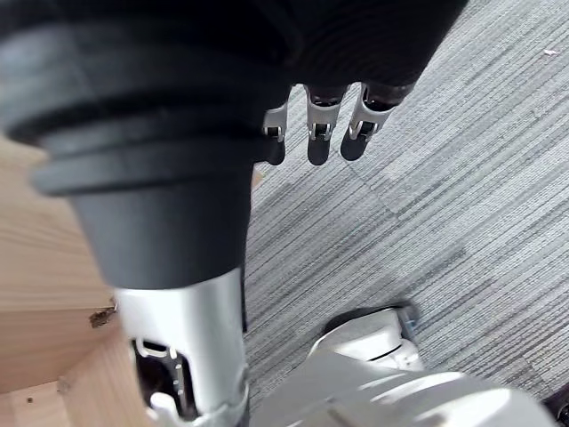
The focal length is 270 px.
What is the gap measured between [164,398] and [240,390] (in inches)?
0.74

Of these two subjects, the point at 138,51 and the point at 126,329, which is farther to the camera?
the point at 126,329

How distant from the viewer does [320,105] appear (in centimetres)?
13.6

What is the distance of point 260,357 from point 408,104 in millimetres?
685

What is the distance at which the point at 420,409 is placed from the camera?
0.406 ft

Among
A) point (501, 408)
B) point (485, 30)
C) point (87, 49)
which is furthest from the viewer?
point (485, 30)

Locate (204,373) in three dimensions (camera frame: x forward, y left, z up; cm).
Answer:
(6.4, 1.7, -3.6)

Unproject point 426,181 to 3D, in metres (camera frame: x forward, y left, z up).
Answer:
(0.580, -0.323, 0.093)

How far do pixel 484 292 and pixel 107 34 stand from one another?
640 millimetres

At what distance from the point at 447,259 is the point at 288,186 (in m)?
0.390

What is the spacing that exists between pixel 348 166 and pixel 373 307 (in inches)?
12.92

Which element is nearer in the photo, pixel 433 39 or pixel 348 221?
pixel 433 39

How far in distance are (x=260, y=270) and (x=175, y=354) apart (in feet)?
2.003

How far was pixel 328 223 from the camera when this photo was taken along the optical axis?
63.3 cm

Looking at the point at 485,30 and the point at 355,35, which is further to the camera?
the point at 485,30

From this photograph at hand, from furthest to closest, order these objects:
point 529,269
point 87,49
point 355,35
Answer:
1. point 529,269
2. point 355,35
3. point 87,49

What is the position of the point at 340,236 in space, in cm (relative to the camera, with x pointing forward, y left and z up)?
(61.5, -14.6, -2.6)

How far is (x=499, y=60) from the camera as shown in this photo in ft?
1.910

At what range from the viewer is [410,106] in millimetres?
629

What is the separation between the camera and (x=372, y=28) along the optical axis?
0.206 ft

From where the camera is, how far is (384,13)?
0.060m

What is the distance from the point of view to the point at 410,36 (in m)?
0.067

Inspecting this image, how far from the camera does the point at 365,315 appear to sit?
0.558 metres
